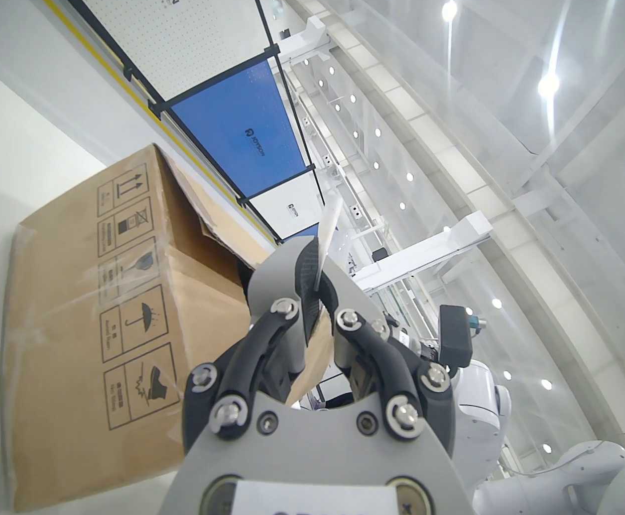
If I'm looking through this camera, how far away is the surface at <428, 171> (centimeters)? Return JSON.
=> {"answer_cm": 857.1}
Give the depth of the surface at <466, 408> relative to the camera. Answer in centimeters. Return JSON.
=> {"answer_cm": 32.2}
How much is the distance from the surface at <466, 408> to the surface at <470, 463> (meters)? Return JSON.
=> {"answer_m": 0.095}
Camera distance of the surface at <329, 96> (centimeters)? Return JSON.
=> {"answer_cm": 1062.0}
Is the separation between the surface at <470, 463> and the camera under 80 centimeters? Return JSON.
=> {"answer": true}
